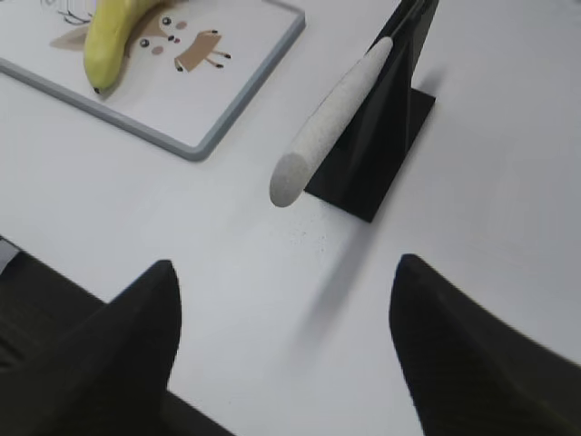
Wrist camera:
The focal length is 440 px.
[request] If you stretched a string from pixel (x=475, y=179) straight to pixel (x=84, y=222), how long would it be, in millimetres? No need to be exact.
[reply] 340mm
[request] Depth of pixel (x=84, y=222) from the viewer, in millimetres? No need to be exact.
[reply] 370mm
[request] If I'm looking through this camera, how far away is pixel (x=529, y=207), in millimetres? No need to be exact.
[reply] 392mm
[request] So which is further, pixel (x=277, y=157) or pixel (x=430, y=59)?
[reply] pixel (x=430, y=59)
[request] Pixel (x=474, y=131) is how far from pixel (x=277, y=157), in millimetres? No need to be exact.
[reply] 193mm
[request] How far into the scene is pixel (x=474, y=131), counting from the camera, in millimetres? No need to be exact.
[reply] 432mm
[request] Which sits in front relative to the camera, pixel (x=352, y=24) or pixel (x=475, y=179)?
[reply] pixel (x=475, y=179)
